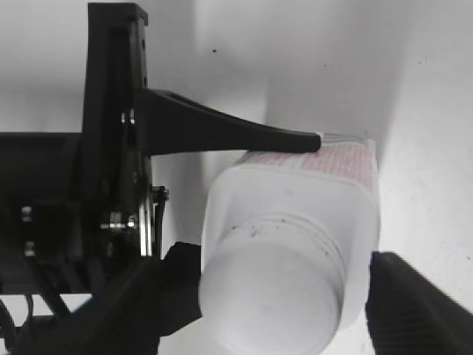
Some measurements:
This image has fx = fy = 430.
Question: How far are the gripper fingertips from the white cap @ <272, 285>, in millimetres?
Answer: Approx. 23mm.

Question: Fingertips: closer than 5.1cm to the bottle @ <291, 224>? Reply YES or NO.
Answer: YES.

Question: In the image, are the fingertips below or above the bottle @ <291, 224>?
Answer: Below.

